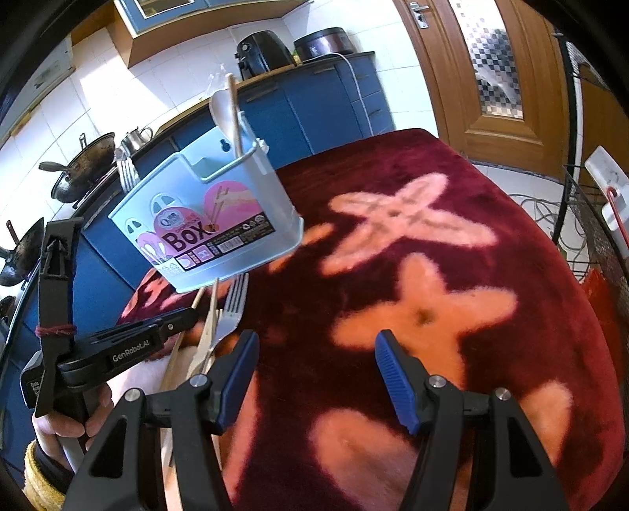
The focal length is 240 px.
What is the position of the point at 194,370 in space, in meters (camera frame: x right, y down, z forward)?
(-0.095, 0.077, 0.162)

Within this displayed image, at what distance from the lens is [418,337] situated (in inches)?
4.72

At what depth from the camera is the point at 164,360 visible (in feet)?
0.627

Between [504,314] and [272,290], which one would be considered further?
[272,290]

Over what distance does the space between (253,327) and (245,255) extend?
89mm

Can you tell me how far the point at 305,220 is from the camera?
0.875 ft

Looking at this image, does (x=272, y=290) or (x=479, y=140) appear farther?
(x=479, y=140)

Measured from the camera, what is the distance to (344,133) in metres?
1.021

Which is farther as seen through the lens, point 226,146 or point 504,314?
point 226,146

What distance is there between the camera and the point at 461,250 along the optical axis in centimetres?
14.7

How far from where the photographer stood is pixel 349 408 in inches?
4.30

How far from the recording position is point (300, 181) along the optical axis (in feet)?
1.163

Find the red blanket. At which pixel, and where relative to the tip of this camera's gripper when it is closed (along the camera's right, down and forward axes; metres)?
(452,315), offset (0.076, -0.013, -0.011)

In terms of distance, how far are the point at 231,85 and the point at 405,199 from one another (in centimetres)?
18.5

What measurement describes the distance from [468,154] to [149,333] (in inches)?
63.57

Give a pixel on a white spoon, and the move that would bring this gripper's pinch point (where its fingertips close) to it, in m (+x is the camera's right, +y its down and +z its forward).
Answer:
(220, 112), offset (-0.093, -0.191, 0.053)

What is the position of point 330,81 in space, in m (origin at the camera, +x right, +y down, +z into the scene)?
(0.067, -0.885, 0.859)

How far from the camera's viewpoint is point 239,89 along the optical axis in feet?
1.991

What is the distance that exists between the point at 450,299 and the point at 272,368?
0.118 meters
